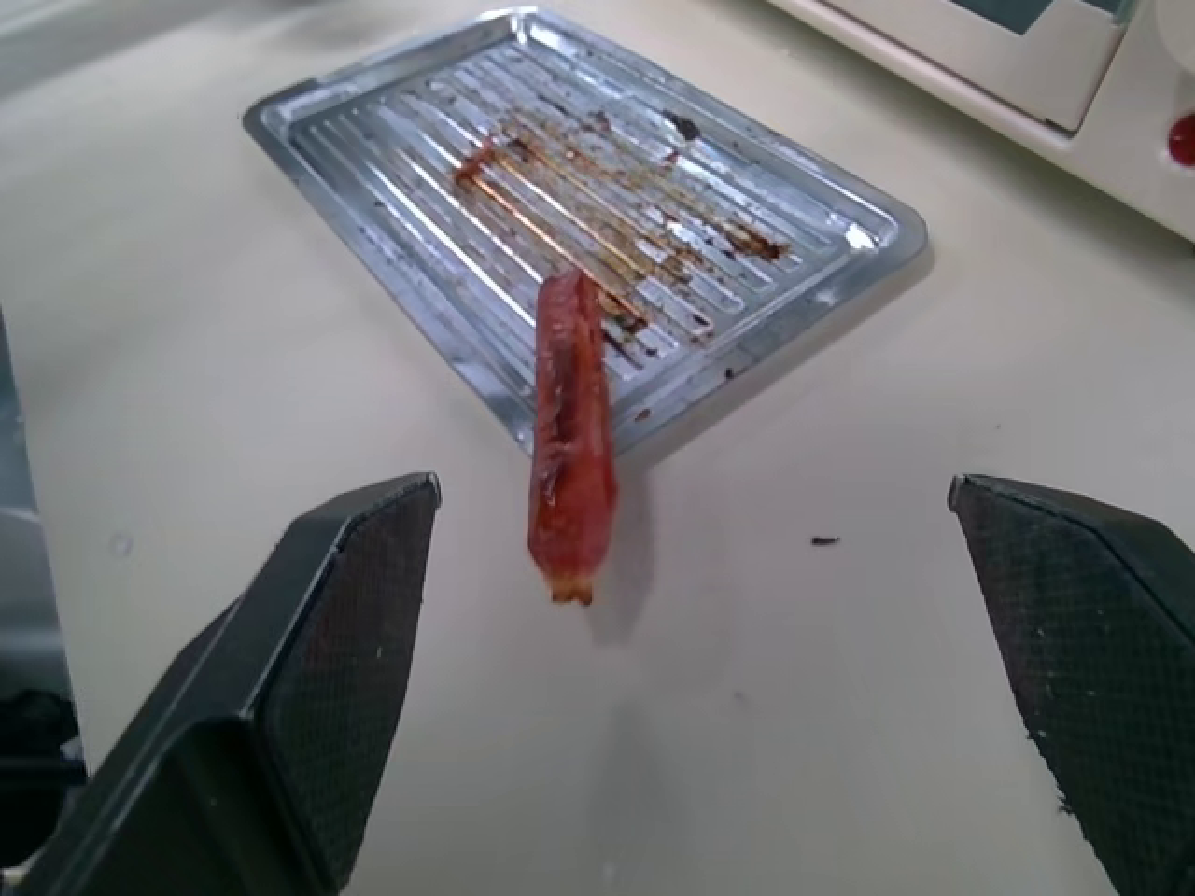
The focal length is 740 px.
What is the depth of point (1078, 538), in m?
0.07
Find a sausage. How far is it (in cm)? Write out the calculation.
Position in the image: (570, 439)
Opposite edges: (535, 435), (611, 438)
Size in pixels = √((611 - 535)² + (438 - 435)²) = 76 px
True size ≈ 1.8 cm
Depth = focal length · true size / size in pixels = 740 · 1.8 / 76 = 17.5 cm
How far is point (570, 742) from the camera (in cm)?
14.5
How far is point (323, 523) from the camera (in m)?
0.08
